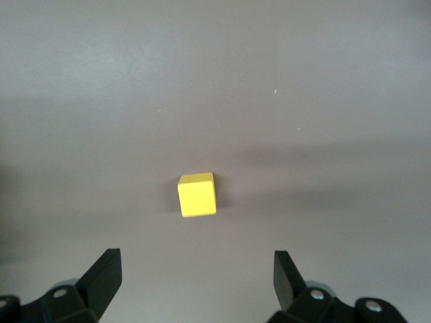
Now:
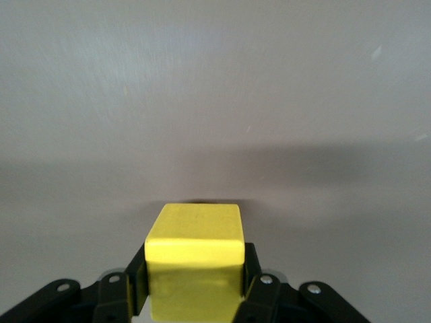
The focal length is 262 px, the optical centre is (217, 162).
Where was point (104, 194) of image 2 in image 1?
[149, 161]
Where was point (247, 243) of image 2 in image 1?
on the gripper
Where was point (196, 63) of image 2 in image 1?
[193, 98]
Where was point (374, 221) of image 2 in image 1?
[280, 169]
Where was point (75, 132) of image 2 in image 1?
[136, 131]
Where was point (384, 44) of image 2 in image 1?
[277, 88]
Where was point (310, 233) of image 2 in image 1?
[250, 176]
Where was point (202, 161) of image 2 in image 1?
[197, 143]
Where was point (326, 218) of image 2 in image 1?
[257, 168]
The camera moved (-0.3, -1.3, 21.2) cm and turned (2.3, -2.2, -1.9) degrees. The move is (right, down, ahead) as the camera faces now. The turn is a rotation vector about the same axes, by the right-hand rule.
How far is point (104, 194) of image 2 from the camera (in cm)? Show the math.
Same point in image 1: (149, 161)
Lens distortion: small
Without the rotation = (149, 161) rotated by (-2.3, 2.2, 1.9) degrees = (160, 169)
Parallax in x = 160 - 104 = 56 px
Pixels from centre = 160 - 217 = -57 px
Depth = (focal length * move right - pixels from centre * move ahead) / parallax = (262 * (-0.3) - (-57) * 21.2) / 56 = (-78.6 - (-1208.4)) / 56 = 1129.8 / 56 = 20.2 cm
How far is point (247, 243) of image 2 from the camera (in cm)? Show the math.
Same point in image 1: it moves with the camera, so can't triangulate
Depth by eye ≈ 15.0 cm
